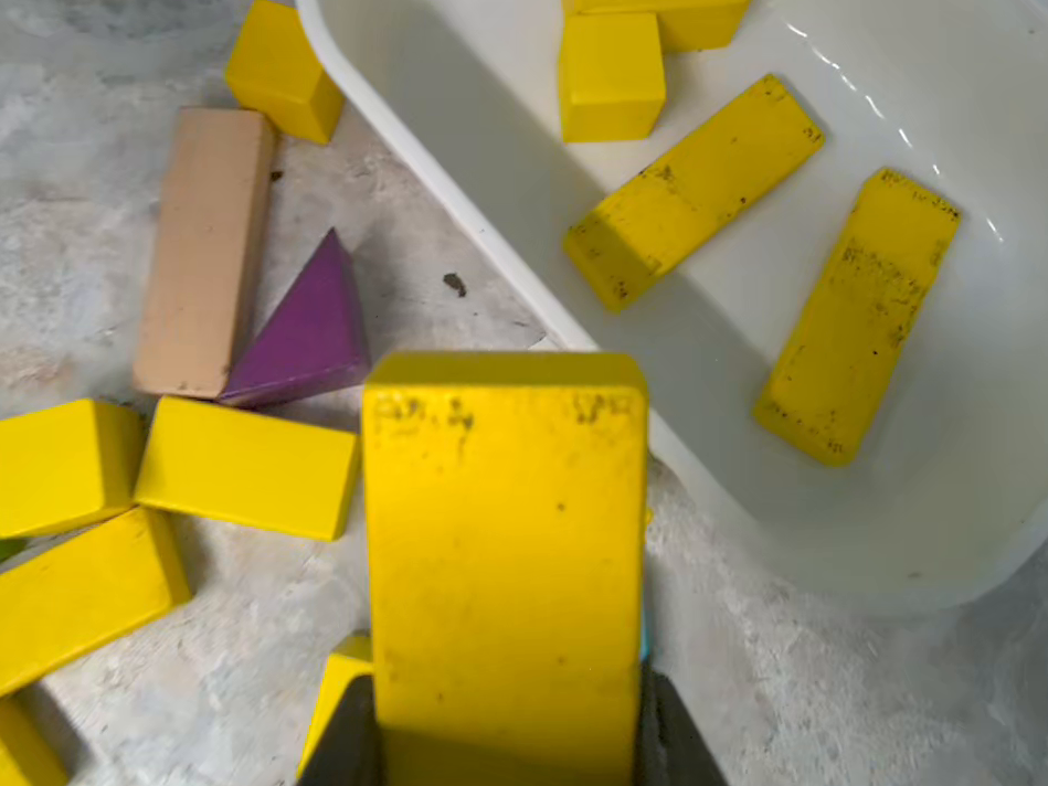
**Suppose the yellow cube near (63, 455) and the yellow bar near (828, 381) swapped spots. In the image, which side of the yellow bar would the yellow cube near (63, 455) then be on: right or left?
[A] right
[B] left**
A

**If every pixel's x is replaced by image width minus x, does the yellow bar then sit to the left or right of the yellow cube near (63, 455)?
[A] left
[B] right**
A

